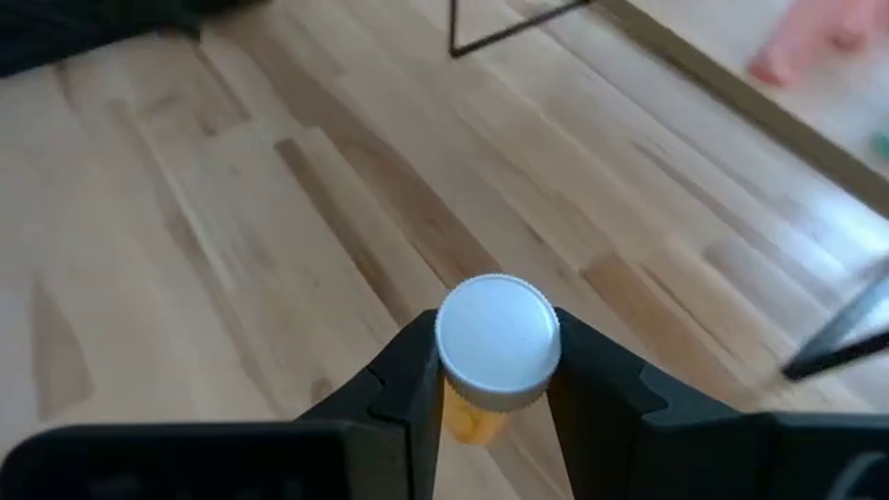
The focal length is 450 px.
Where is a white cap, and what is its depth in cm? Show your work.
Pixel: (496, 335)
Edge pixels: (475, 277), (526, 405)
Size in the image = √((526 − 475)² + (405 − 277)²) = 138 px
True size ≈ 2.8 cm
Depth = focal length × true size ÷ size in the image = 450 × 2.8 ÷ 138 = 9.1 cm
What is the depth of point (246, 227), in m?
0.352
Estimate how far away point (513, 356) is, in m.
0.088
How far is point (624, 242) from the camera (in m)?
0.358
